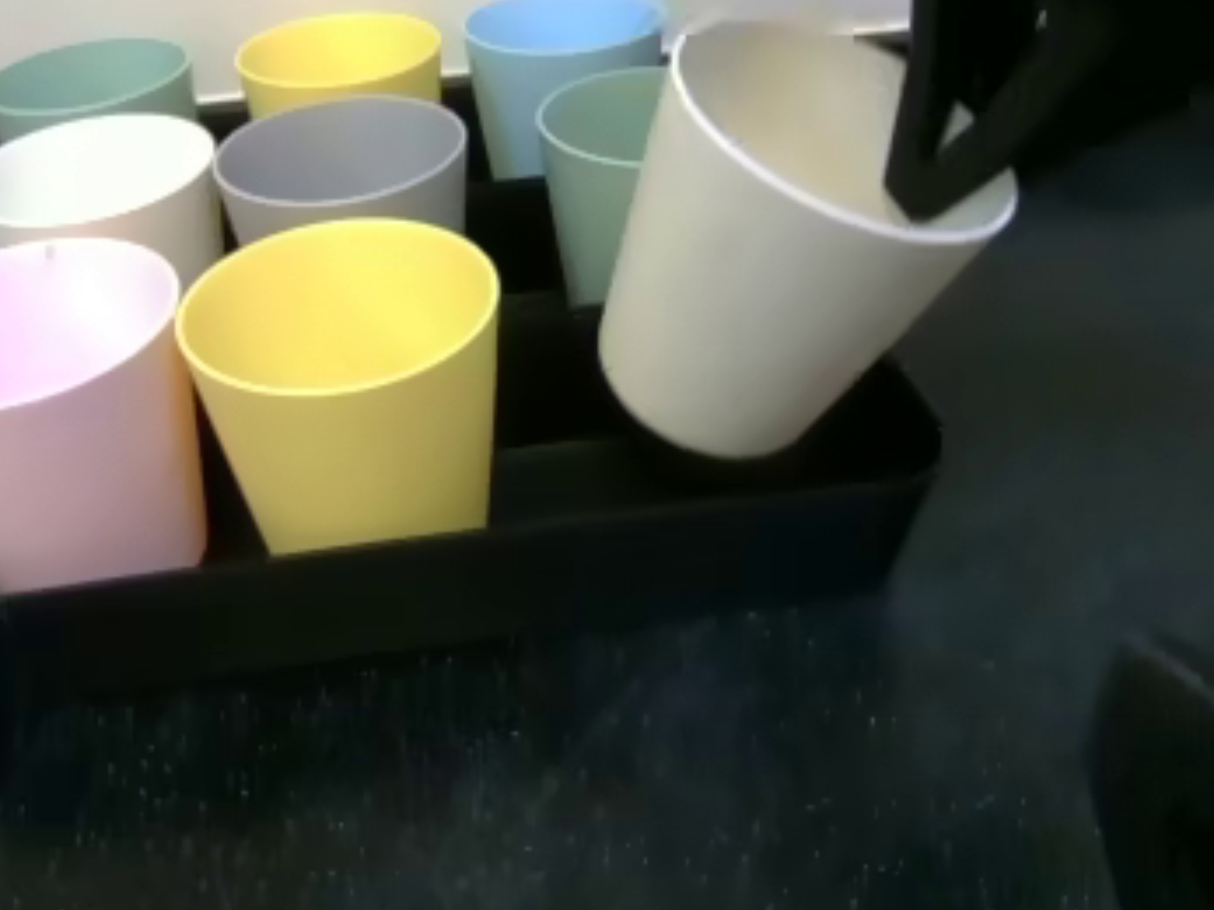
Operator: Judging by the image, how wide do you think the yellow cup at pixel column 334, row 323 is? Give it in inches.
Robot: 2.6
Operator: the white cup at pixel column 778, row 278 or the yellow cup at pixel column 334, row 323 nearer to camera
Robot: white cup
